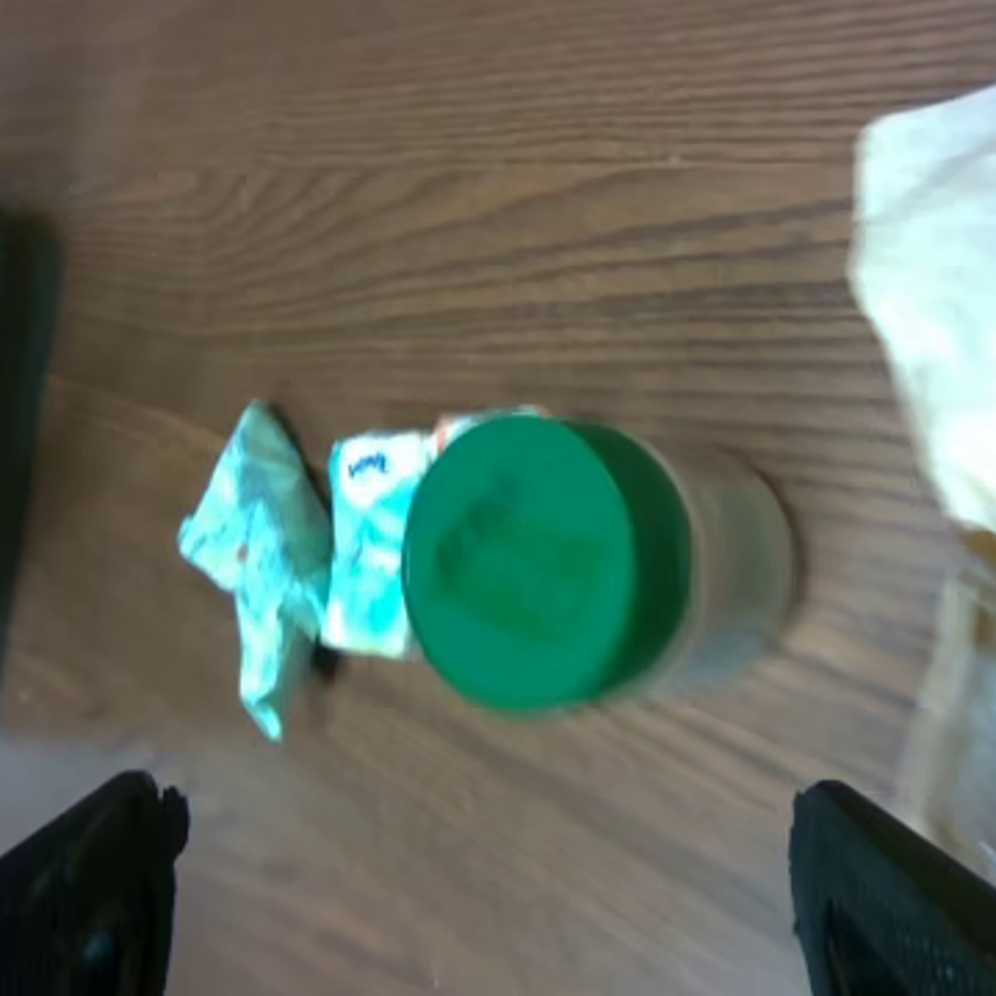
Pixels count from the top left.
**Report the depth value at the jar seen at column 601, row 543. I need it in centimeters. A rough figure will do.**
18 centimeters

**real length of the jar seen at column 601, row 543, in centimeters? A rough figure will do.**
10 centimeters

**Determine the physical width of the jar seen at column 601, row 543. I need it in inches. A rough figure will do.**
2 inches

